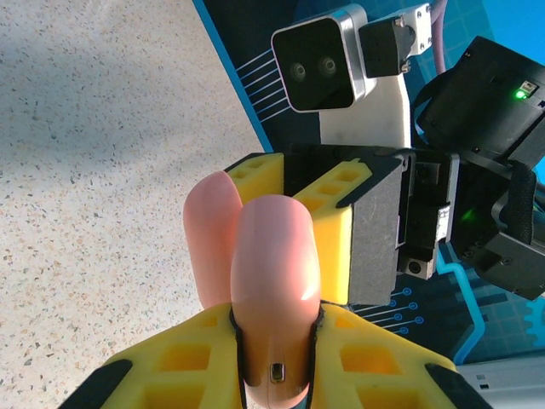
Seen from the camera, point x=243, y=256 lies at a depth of 0.072 m.
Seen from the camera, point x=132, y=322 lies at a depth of 0.259 m.
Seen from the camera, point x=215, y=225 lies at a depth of 0.092 m.
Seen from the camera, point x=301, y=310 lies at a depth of 0.069 m.
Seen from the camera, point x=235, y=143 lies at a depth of 0.524 m.
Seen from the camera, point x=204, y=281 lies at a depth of 0.107 m.
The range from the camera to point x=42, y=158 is 0.242 m.
